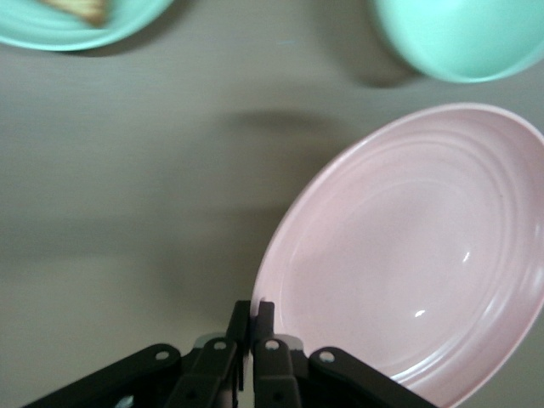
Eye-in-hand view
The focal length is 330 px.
depth reading for the spot at (472, 359) (millimetres):
210
real distance the spot at (217, 28) to the spot at (378, 112) (millimetres):
139
3D dist the spot at (415, 248) to the spot at (387, 297) (millimetres):
32
camera-to-spot at (324, 90) distance (millimetres):
255
